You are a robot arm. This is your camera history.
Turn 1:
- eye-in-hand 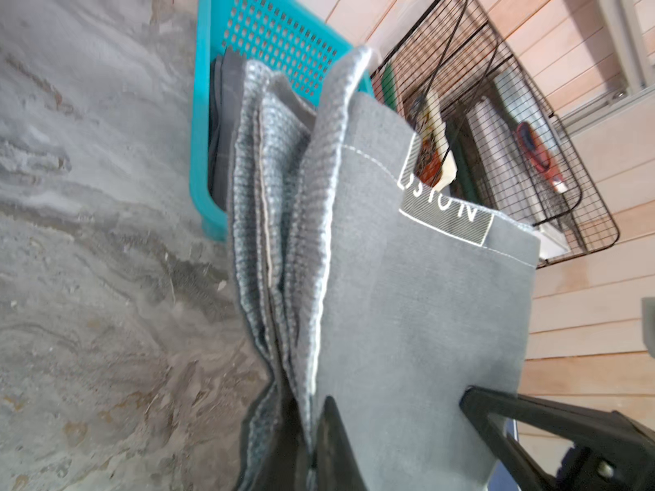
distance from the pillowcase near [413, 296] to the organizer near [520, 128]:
485 millimeters
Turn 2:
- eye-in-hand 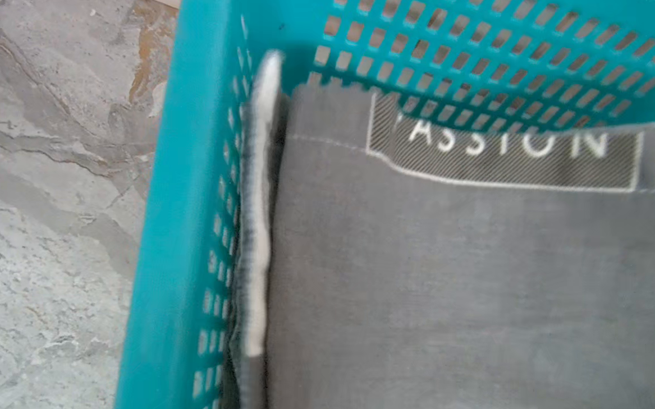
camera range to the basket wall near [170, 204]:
84 millimeters
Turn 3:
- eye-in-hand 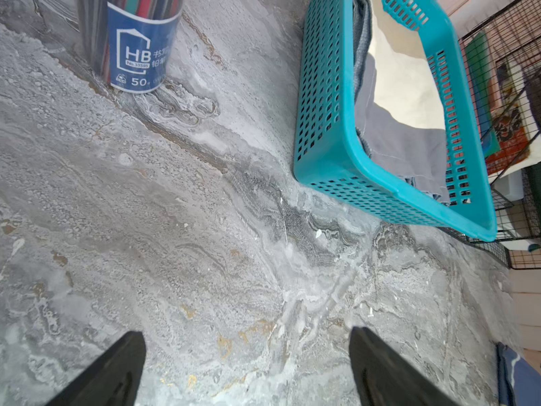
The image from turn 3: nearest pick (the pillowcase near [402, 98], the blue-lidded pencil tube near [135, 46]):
The blue-lidded pencil tube
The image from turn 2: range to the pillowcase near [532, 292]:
135 millimeters
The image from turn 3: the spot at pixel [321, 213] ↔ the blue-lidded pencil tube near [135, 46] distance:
236 millimeters
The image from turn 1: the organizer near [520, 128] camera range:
486 millimeters
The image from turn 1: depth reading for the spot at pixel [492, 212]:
178 millimeters
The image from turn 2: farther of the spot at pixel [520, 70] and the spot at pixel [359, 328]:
The spot at pixel [520, 70]
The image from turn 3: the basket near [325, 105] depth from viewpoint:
231 millimeters
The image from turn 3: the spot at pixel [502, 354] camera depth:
444 millimeters
